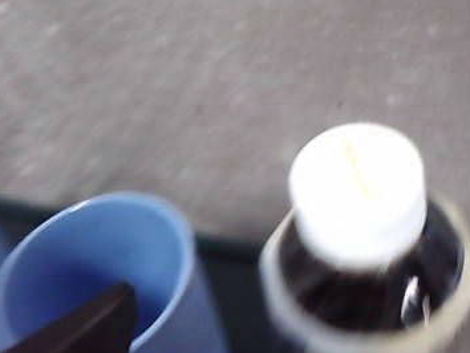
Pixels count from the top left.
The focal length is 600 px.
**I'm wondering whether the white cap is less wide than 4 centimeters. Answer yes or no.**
yes

